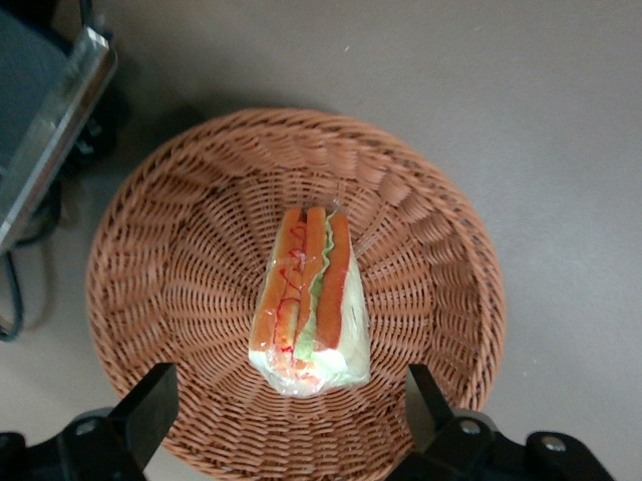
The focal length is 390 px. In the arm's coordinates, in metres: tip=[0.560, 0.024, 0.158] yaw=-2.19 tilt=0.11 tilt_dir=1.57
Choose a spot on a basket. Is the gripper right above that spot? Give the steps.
Basket: at (184, 241)
Where the gripper would land: (301, 345)
Error right in the picture ≈ -0.109 m
Error up in the picture ≈ 0.023 m
Picture right, in the arm's axes = (cos(yaw), sin(yaw)) = (cos(-2.19), sin(-2.19)) = (-0.580, -0.814)
Picture up, in the arm's axes = (-sin(yaw), cos(yaw)) = (0.814, -0.580)
Move = error right · picture right + error up · picture up = -0.109 · (-0.580, -0.814) + 0.023 · (0.814, -0.580) = (0.082, 0.075) m
Goal = tip + move = (0.560, 0.024) + (0.082, 0.075) = (0.642, 0.099) m
Distance to move = √(0.082² + 0.075²) = 0.111 m
Lined up (within 0.02 m)? 0.111 ≥ 0.02, so no
